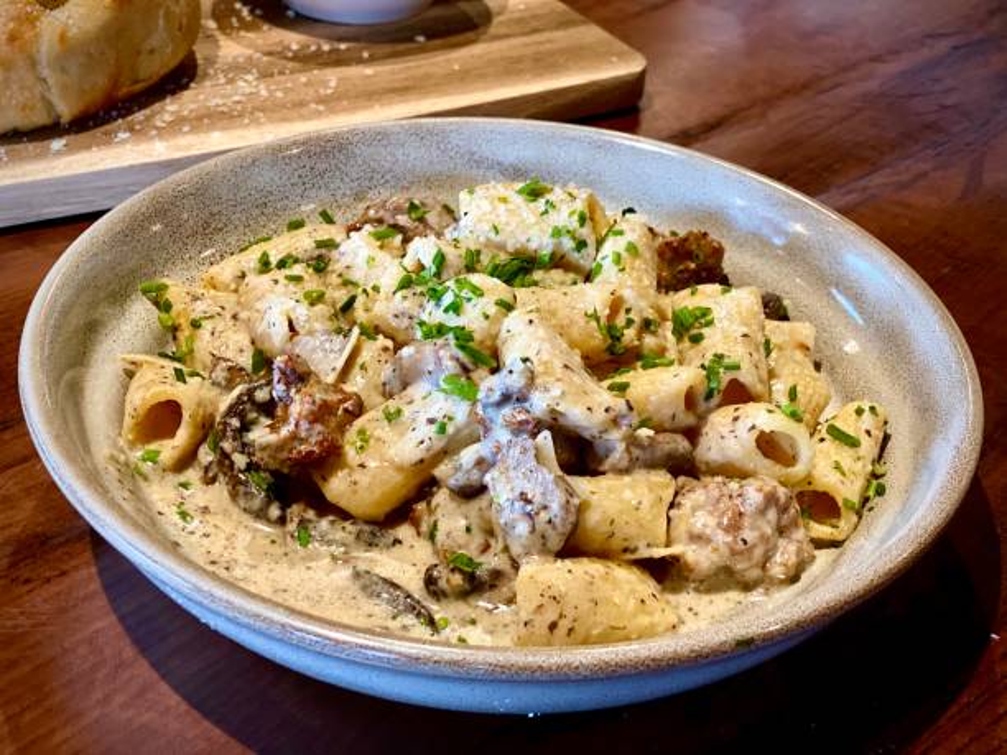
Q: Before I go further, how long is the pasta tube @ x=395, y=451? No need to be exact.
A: ~40 millimetres
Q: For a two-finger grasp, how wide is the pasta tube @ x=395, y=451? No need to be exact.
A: ~21 millimetres
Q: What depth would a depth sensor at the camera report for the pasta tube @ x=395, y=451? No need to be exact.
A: ~380 millimetres
